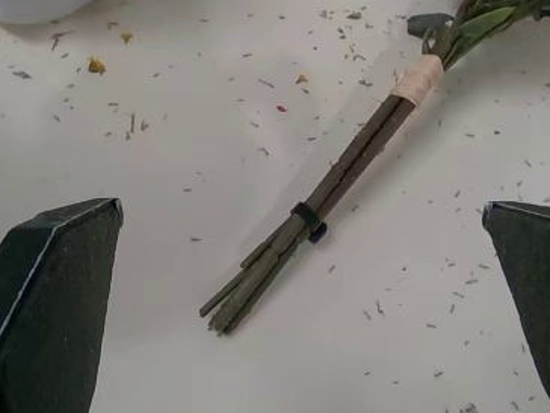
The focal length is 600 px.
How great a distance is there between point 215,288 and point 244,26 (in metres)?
0.124

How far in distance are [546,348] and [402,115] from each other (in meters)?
0.169

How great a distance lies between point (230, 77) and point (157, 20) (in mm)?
44

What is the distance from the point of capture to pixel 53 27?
253 millimetres

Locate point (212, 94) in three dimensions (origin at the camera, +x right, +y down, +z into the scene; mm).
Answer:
(-27, -48, 255)

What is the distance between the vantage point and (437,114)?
0.271 metres

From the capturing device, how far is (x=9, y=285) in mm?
67

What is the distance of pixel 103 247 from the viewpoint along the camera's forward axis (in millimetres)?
96

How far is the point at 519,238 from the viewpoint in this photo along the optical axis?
0.316 ft

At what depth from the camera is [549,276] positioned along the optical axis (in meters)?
0.088

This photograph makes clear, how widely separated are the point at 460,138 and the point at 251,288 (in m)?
0.119

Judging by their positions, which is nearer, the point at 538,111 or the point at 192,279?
the point at 192,279

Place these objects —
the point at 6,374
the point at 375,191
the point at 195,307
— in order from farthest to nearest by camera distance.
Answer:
the point at 375,191
the point at 195,307
the point at 6,374

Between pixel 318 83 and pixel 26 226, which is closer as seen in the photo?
pixel 26 226

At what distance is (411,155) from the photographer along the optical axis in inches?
10.24

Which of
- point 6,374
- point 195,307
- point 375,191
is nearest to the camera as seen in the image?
point 6,374

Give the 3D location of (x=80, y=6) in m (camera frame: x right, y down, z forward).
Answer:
(-0.085, -0.087, 0.253)

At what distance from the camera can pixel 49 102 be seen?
0.785 ft

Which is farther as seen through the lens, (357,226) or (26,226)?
(357,226)

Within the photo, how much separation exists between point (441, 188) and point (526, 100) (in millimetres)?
70

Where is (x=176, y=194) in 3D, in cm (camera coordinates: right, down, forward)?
(-3.9, -0.5, 23.4)

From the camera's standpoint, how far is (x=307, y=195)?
0.244m

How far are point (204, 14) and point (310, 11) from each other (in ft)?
0.169
